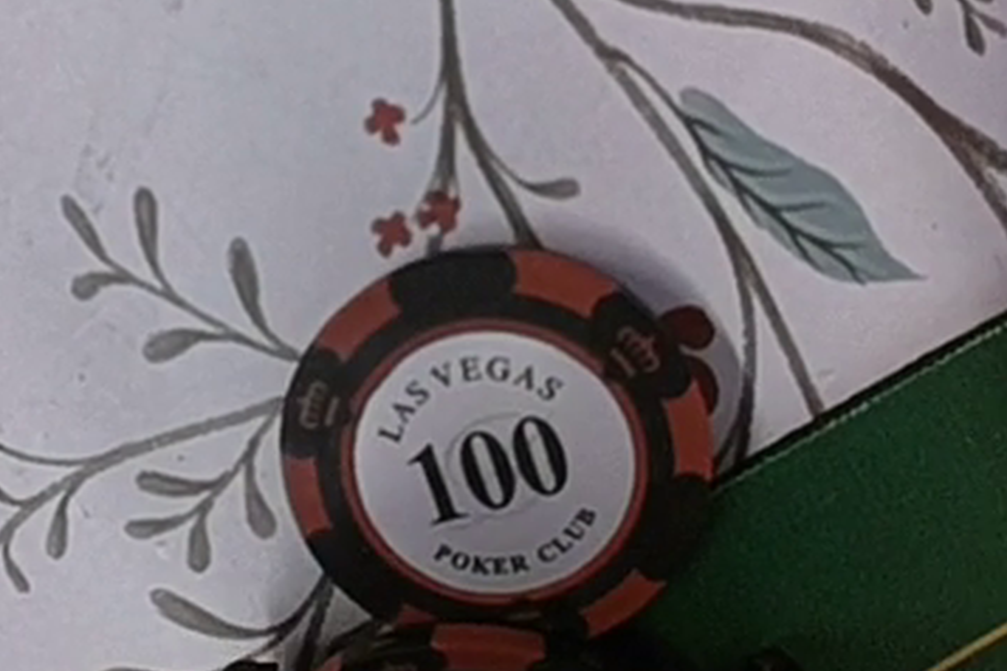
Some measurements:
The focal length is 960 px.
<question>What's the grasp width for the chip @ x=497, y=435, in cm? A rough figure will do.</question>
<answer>My estimate is 4 cm.</answer>
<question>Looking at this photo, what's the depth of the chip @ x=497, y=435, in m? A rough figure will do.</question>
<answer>It's 0.09 m away.</answer>
